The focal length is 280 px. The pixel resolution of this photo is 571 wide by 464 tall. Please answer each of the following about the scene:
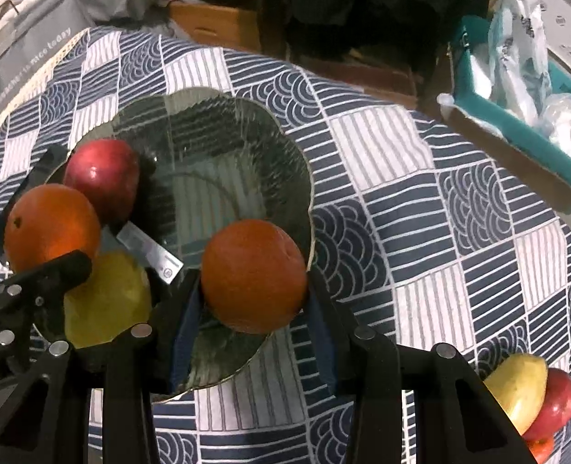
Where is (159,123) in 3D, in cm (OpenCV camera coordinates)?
(-12.7, -11.0, 25.4)

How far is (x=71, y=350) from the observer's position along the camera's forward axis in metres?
0.06

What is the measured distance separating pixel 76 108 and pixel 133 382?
390 mm

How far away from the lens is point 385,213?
7.85 inches

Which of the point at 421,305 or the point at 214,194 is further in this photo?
the point at 214,194

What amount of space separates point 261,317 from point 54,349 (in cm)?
7.1

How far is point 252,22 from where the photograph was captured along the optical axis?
57.0 centimetres

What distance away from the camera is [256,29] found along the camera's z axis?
1.923 ft

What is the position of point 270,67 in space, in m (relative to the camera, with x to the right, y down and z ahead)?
(-0.012, -0.169, 0.258)

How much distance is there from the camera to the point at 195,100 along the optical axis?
24.7 cm

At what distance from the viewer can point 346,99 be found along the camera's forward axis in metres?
0.23

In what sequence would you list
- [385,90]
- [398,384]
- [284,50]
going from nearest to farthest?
[398,384] → [385,90] → [284,50]

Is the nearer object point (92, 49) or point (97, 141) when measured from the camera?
point (97, 141)

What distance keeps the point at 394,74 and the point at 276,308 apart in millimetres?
654

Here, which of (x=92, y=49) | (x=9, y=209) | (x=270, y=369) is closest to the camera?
(x=270, y=369)

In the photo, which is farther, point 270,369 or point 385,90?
point 385,90

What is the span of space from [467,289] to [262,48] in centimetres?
72.9

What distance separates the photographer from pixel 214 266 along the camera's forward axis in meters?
0.10

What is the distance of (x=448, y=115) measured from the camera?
34.0 cm

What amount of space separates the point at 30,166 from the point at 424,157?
45.0 centimetres

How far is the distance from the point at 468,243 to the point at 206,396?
227 mm

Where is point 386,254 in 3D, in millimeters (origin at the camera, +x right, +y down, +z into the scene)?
(70, 16, 186)

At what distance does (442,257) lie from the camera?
0.20 metres
